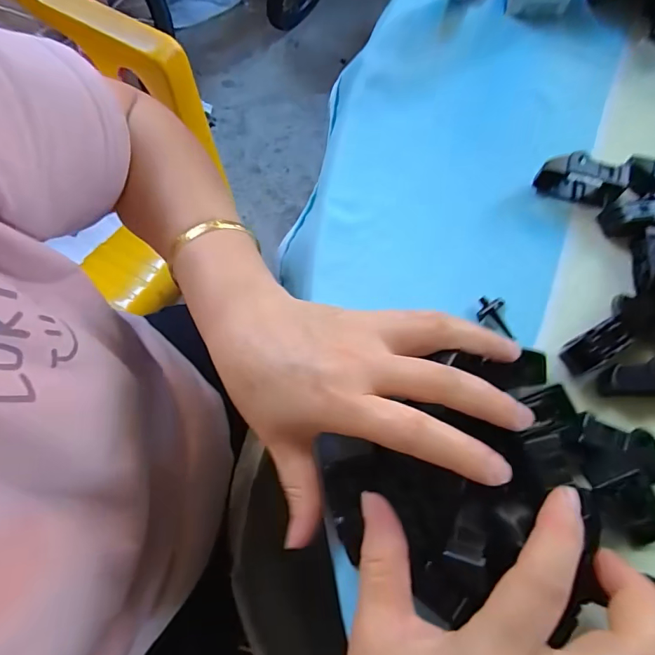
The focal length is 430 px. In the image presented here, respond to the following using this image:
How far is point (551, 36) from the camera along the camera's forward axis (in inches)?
12.93

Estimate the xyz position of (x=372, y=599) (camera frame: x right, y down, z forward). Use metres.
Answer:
(0.018, 0.111, 0.175)

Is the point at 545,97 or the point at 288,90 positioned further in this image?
the point at 288,90

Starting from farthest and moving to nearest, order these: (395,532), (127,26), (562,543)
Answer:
1. (127,26)
2. (395,532)
3. (562,543)

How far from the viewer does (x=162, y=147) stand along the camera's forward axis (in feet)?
0.950

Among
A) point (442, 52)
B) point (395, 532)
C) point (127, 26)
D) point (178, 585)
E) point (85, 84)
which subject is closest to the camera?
point (395, 532)

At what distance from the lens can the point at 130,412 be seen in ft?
0.851

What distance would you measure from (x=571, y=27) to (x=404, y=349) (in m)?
0.314

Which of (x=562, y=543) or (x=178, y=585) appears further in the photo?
(x=178, y=585)

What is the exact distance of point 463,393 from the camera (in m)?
0.186

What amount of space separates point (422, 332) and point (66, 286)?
19.4cm

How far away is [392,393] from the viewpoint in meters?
0.186

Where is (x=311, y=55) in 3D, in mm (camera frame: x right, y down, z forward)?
(-56, -932, 1469)

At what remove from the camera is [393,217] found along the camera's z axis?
0.272 meters

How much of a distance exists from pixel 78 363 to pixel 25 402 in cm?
3.5

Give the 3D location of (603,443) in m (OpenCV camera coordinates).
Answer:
(0.135, 0.057, 0.210)

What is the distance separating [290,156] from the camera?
1.332 metres

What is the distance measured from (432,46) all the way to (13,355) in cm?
32.8

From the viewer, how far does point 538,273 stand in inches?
10.52

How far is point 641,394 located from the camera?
232 mm

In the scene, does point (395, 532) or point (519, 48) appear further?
point (519, 48)

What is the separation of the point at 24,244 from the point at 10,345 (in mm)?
49

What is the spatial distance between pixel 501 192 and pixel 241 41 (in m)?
1.505
